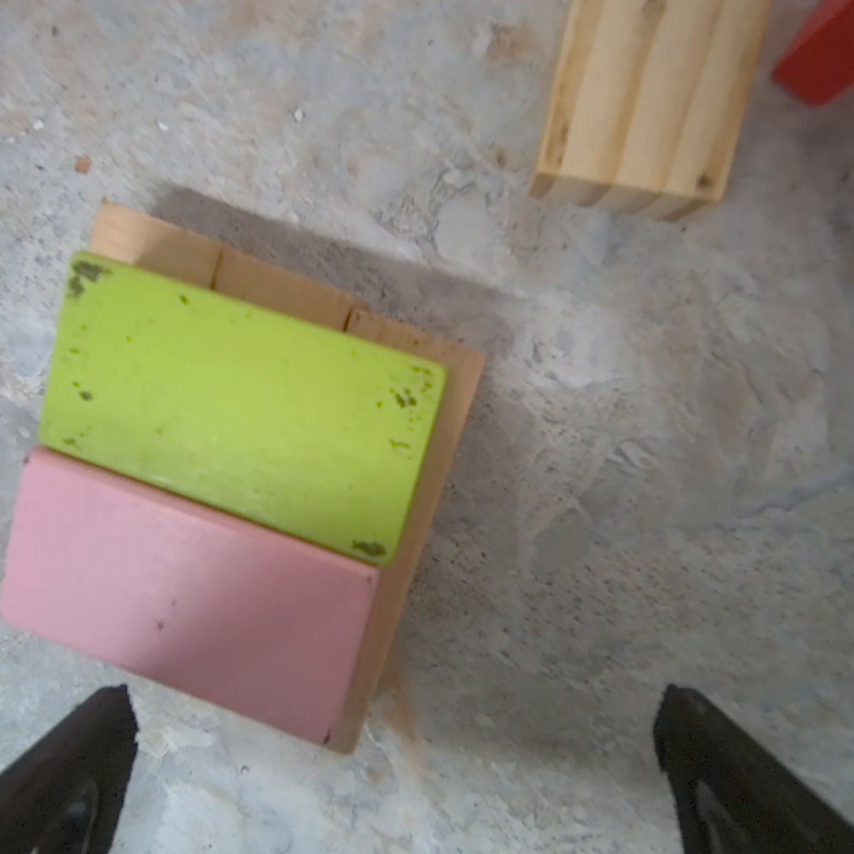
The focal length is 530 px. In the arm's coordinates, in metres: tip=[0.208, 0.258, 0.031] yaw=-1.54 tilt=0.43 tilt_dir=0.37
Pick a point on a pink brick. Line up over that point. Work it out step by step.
Pink brick: pixel (221, 607)
Spot straight below the gripper: (399, 664)
Error right in the picture ≈ -0.024 m
Error up in the picture ≈ 0.023 m
Picture right, in the arm's axes = (cos(yaw), sin(yaw)) = (cos(-1.54), sin(-1.54)) = (0.031, -1.000)
Picture up, in the arm's axes = (-sin(yaw), cos(yaw)) = (1.000, 0.031)
Move = error right * picture right + error up * picture up = -0.024 * (0.031, -1.000) + 0.023 * (1.000, 0.031) = (0.022, 0.025) m
Target = tip + move = (0.208, 0.258) + (0.022, 0.025) = (0.230, 0.283) m
Distance to move = sqrt(0.022^2 + 0.025^2) = 0.033 m
Already lined up (within 0.02 m)? 0.033 >= 0.02, so no
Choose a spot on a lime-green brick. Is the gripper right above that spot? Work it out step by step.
Lime-green brick: pixel (247, 409)
Spot straight below the gripper: (399, 664)
Error right in the picture ≈ -0.019 m
Error up in the picture ≈ 0.052 m
Picture right, in the arm's axes = (cos(yaw), sin(yaw)) = (cos(-1.54), sin(-1.54)) = (0.031, -1.000)
Picture up, in the arm's axes = (-sin(yaw), cos(yaw)) = (1.000, 0.031)
Move = error right * picture right + error up * picture up = -0.019 * (0.031, -1.000) + 0.052 * (1.000, 0.031) = (0.051, 0.021) m
Target = tip + move = (0.208, 0.258) + (0.051, 0.021) = (0.259, 0.279) m
Distance to move = sqrt(0.051^2 + 0.021^2) = 0.055 m
Lined up (within 0.02 m)? 0.055 >= 0.02, so no
